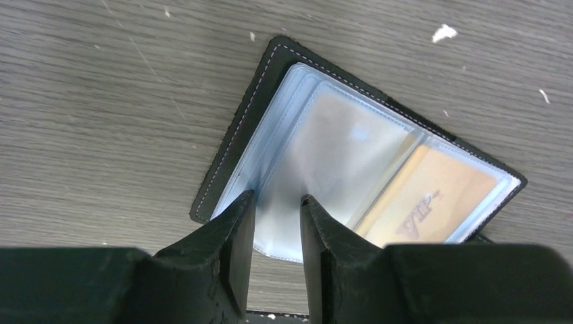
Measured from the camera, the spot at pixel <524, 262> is 3 cm away.
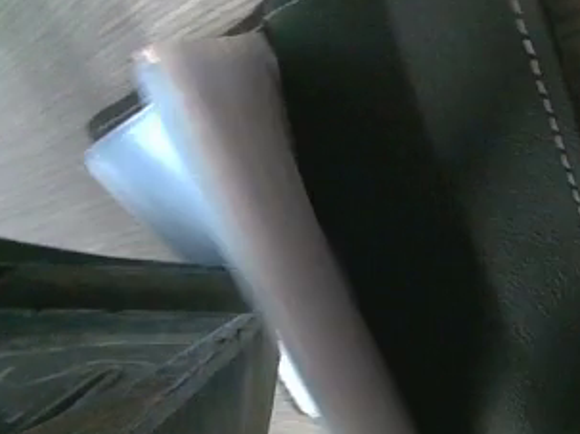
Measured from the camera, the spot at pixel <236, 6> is 18 cm away.
